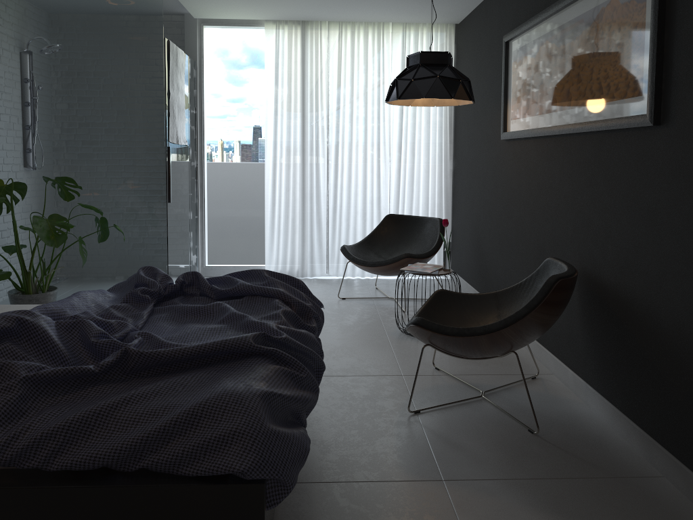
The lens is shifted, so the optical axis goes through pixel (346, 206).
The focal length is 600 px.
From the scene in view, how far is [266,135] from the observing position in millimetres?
5779

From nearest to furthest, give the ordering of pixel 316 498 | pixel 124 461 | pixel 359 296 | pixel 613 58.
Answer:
pixel 124 461 → pixel 316 498 → pixel 613 58 → pixel 359 296

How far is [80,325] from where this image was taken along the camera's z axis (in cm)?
211

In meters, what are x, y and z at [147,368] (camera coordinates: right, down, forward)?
(-0.64, 0.52, 1.92)

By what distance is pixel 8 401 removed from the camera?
166 centimetres

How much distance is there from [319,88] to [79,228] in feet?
8.26

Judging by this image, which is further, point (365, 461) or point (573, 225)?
point (573, 225)

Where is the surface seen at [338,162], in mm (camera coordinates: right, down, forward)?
(-82, -432, 5811)

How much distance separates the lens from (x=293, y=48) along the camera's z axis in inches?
227

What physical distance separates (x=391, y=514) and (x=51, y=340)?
50.0 inches

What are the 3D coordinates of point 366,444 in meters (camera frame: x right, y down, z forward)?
(0.08, 1.00, 2.51)

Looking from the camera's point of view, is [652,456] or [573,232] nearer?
[652,456]

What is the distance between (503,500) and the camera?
6.91 ft

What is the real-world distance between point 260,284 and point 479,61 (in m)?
3.07

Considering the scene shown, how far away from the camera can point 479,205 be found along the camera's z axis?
16.2 ft

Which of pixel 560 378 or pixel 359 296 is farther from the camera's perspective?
pixel 359 296

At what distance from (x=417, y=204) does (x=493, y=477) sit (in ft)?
12.5

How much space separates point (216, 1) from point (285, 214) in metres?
2.05

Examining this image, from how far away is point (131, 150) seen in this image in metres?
4.63

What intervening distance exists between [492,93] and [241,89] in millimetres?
2515

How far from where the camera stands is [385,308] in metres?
4.78

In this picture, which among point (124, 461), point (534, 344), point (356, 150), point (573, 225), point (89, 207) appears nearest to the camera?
point (124, 461)

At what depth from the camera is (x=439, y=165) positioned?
5.88 m
